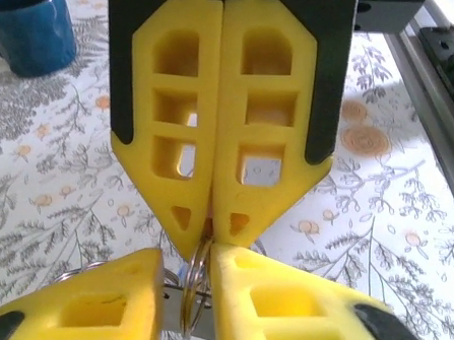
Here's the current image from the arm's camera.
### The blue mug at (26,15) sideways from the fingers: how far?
left by 15.9 centimetres

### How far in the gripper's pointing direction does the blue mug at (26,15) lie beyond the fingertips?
~33.6 centimetres

